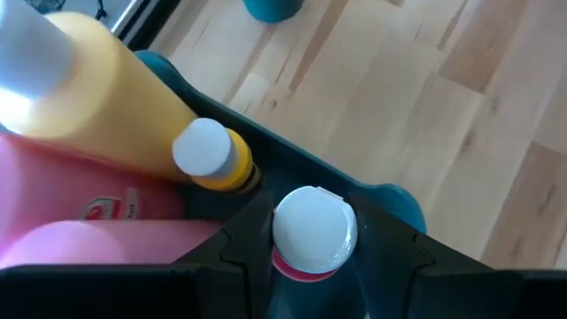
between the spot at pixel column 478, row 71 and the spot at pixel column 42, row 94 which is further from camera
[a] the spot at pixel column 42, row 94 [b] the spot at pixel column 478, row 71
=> [b] the spot at pixel column 478, row 71
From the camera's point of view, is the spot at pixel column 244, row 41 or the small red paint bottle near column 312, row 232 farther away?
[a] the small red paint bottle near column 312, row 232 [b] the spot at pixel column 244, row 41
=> [b] the spot at pixel column 244, row 41
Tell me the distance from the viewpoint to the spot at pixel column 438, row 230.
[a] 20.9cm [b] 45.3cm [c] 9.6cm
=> [a] 20.9cm
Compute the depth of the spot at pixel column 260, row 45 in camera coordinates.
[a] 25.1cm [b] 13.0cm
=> [a] 25.1cm
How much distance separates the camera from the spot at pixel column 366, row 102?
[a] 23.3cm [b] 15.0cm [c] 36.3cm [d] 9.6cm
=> [a] 23.3cm
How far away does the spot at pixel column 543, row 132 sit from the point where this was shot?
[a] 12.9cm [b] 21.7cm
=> [b] 21.7cm
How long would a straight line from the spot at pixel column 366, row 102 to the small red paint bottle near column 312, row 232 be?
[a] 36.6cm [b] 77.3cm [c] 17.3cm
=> [c] 17.3cm
